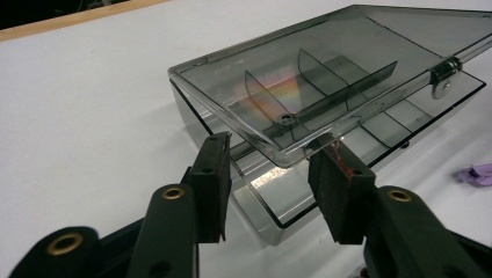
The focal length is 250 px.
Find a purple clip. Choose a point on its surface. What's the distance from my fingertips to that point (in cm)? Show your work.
Where the fingertips would meet: pixel (267, 156), depth ≈ 11.4 cm
Purple clip: pixel (476, 175), depth ≈ 17.0 cm
Ahead = object depth - fingertip depth = 17.0 - 11.4 = 5.6 cm
Right of the fingertips ≈ 14.7 cm
Down from the fingertips ≈ 1.7 cm
Total distance = √(ahead² + right² + down²) = √(5.6² + 14.7² + 1.7²) = 15.8 cm
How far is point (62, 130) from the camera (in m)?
0.198
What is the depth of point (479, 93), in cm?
23.4
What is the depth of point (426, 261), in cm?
4.9
